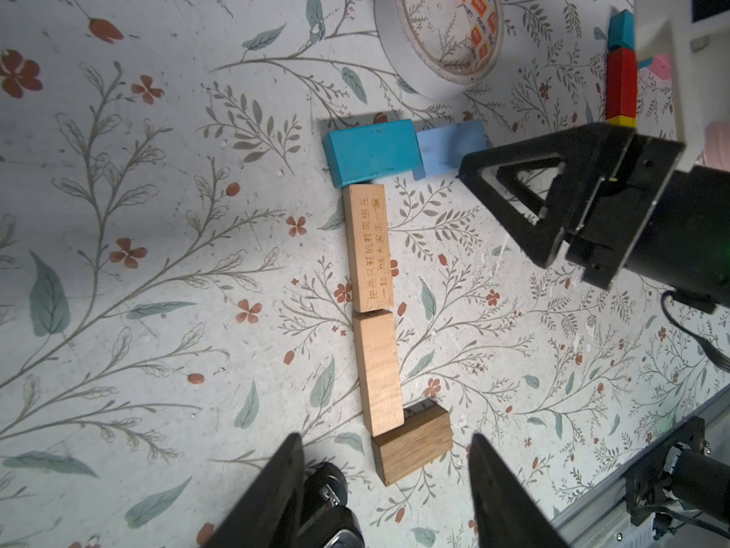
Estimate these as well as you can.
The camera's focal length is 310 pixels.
Is the light blue block near [448, 148] out past 40 centimetres from the camera? (Use "none" if it's out of view.)
Answer: No
Report the depth value at the teal block near [374, 152]. Round it. Write numbers in words. (Use "none" if it's out of view.)
Answer: Nineteen centimetres
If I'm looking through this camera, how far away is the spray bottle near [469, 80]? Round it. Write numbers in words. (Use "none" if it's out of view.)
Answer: none
